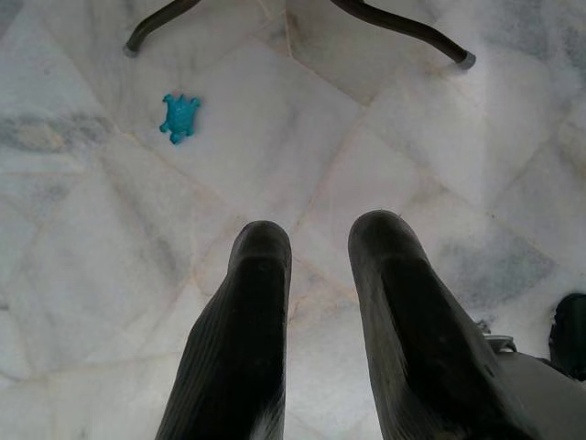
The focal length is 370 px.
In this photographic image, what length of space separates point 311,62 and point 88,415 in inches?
31.25

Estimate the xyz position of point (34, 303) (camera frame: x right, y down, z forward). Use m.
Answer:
(-0.526, 0.166, 0.742)

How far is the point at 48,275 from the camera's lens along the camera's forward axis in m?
0.74

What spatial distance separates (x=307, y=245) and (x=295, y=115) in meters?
0.24

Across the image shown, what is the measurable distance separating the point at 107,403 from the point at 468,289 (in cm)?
69.8

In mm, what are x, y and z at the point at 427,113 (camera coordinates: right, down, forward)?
(228, -188, 645)

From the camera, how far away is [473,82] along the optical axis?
637 mm

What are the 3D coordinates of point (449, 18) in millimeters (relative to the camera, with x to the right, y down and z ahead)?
(268, -355, 646)

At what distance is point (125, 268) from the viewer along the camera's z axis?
2.343 ft

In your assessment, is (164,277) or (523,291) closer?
(523,291)

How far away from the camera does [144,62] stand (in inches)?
28.67

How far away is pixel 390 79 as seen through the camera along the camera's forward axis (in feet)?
2.15

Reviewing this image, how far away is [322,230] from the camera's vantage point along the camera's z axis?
0.66 m

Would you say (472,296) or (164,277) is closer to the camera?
(472,296)

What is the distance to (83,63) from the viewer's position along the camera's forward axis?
2.465 ft

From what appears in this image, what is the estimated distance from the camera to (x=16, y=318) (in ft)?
2.45

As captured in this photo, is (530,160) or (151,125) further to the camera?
(151,125)

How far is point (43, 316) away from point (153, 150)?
1.308ft

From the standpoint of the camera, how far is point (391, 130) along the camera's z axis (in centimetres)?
65.2

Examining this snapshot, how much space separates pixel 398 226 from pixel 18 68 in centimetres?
97.3

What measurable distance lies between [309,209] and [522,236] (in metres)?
0.36
